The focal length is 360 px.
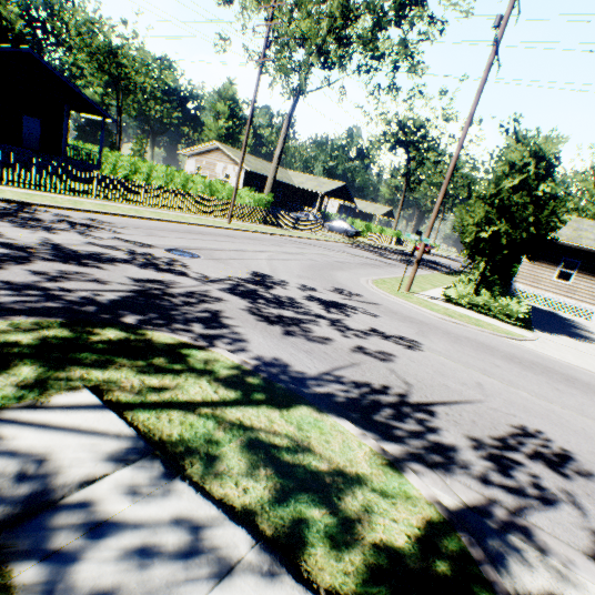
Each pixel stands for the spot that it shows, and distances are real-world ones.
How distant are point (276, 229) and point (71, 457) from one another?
1009 inches

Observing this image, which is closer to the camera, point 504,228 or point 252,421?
point 252,421

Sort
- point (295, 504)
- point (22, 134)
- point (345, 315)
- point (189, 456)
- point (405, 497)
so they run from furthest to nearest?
1. point (22, 134)
2. point (345, 315)
3. point (405, 497)
4. point (189, 456)
5. point (295, 504)

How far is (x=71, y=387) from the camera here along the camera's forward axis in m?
3.49

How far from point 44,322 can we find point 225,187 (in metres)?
26.3

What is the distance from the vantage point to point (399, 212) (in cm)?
5982

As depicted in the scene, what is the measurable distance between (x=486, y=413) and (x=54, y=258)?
28.6 feet

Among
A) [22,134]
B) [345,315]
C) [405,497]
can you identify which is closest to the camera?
[405,497]

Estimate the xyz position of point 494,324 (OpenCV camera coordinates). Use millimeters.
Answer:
(7205, 1012, 12955)

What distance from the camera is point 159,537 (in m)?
2.28

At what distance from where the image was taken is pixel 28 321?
4.50 metres

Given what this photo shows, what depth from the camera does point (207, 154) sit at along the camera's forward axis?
4539 centimetres

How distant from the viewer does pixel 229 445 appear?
10.8ft

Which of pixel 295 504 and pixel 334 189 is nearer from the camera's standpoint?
pixel 295 504

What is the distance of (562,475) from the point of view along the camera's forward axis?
4.45 metres

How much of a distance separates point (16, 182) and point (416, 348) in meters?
16.5

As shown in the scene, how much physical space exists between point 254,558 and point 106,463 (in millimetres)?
1360

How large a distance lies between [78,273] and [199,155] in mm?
43782

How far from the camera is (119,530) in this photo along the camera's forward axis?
2.27m

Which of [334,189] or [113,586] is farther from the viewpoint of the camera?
[334,189]

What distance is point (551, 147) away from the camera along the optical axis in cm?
1213

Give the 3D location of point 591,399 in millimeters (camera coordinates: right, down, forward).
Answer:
(6504, 2259, 7790)

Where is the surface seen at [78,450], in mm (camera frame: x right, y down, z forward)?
(-1746, 1219, 2789)
